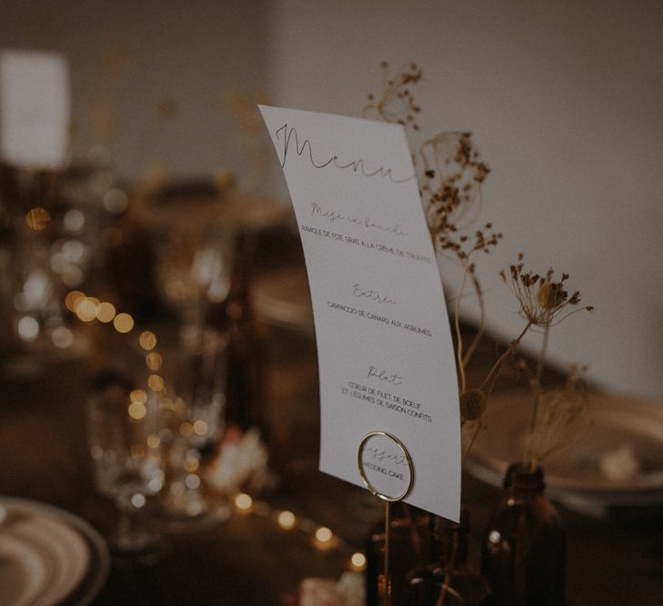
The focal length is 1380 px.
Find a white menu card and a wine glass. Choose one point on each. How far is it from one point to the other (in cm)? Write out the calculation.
White menu card: at (373, 299), depth ≈ 66.9 cm
Wine glass: at (196, 427), depth ≈ 108.6 cm
Gap in the image plane ≈ 16.1 cm
Depth gap = 108.6 - 66.9 = 41.7 cm
Straight-line distance = √(gap in the image plane² + depth gap²) = √(16.1² + 41.7²) = 44.7 cm
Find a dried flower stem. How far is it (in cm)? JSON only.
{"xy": [537, 402], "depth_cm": 73.4}
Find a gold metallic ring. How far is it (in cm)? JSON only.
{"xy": [364, 473], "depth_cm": 71.1}
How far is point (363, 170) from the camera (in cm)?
64.3
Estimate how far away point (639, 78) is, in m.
1.256
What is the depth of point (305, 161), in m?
0.670
